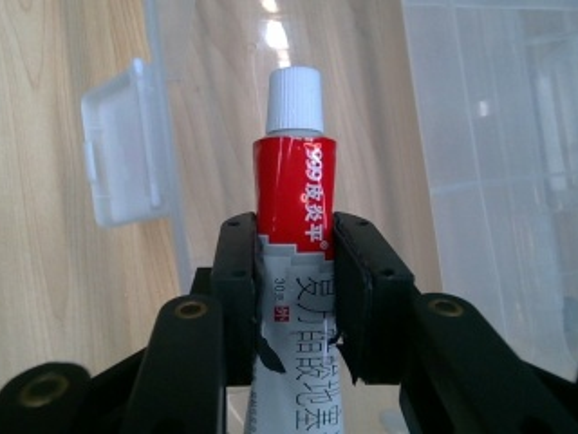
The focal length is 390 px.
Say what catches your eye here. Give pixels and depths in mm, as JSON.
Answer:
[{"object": "tube", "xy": [295, 198], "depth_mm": 91}]

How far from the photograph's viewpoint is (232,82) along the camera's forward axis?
0.269 metres

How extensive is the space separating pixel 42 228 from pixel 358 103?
0.232m

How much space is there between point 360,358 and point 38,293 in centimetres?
22.0

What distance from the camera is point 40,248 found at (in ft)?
0.740

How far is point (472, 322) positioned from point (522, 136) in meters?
0.339

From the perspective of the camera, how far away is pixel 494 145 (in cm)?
33.9

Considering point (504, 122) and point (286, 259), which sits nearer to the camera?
point (286, 259)

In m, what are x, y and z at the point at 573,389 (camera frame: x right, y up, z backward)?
(0.043, -0.026, -0.063)

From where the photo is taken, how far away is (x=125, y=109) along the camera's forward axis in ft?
0.592

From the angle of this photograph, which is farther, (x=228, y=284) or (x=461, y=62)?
(x=461, y=62)

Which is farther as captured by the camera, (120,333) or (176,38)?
(176,38)

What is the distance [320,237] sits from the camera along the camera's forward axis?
9.3cm

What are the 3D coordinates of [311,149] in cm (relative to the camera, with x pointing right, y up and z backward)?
(0.5, 1.6, -9.1)

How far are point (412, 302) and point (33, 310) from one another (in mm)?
233

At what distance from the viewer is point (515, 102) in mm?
347

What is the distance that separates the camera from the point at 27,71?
9.00 inches

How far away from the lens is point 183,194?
0.255 metres
